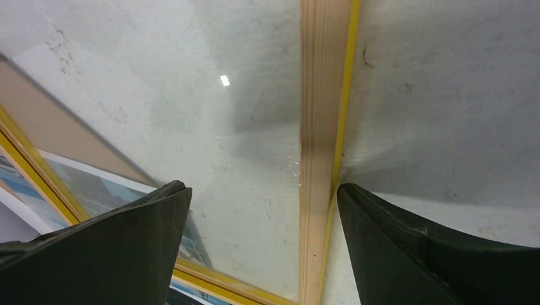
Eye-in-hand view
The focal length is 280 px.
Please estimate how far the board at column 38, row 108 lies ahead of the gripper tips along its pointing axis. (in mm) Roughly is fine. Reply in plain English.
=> About 97 millimeters along the axis.
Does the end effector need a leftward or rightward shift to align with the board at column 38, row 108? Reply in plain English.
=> Left, that's it.
